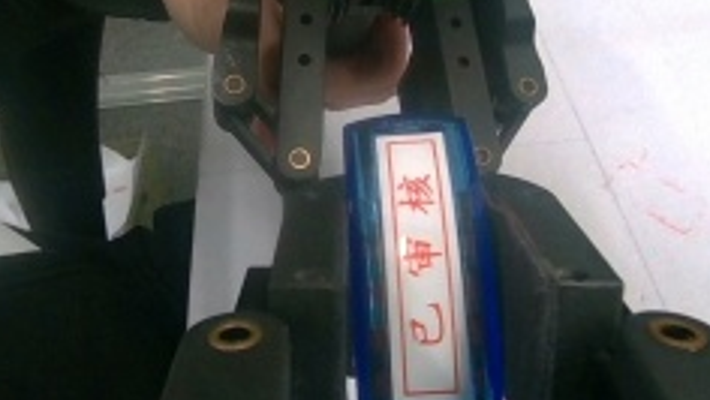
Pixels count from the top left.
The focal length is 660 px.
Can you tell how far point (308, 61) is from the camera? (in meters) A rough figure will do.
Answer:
Somewhere near 0.16 meters.
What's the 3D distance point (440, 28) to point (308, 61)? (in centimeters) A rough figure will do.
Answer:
I get 4 centimeters.
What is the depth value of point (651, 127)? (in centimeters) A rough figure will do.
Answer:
34 centimeters.
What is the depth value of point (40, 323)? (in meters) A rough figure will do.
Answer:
0.28 meters or so.
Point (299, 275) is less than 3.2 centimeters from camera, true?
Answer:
No.
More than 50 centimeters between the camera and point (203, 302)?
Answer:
No.
